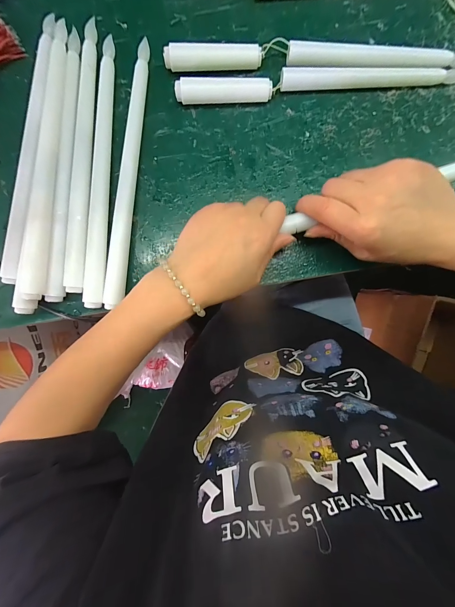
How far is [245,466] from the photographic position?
0.206 meters

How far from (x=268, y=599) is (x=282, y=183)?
29.7 cm

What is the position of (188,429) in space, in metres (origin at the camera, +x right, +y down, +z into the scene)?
(-0.044, 0.141, 0.297)

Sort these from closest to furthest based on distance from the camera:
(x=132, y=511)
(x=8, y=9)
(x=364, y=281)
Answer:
(x=132, y=511) < (x=8, y=9) < (x=364, y=281)

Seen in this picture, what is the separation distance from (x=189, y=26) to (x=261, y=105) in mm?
99

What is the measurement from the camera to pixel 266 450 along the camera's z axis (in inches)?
8.62

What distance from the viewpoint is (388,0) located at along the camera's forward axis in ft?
0.806

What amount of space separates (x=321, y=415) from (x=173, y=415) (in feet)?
0.545

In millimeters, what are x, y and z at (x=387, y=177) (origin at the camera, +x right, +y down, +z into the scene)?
(116, -91, 192)

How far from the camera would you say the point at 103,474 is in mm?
217

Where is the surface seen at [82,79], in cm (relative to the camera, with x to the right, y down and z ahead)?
(-13.4, -20.8, 24.5)

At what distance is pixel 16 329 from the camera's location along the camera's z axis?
0.485 m

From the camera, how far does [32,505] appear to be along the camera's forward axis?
0.174 m

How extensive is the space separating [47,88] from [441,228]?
0.353 metres

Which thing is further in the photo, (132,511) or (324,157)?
(324,157)

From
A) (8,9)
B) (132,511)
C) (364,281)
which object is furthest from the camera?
(364,281)

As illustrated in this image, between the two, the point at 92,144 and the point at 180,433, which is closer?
the point at 92,144

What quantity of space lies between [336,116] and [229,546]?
1.163 feet

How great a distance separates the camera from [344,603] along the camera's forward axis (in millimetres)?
125

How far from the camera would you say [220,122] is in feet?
0.846

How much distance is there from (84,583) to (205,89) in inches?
14.61

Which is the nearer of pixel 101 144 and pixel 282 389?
pixel 101 144

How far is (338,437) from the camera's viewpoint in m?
0.229
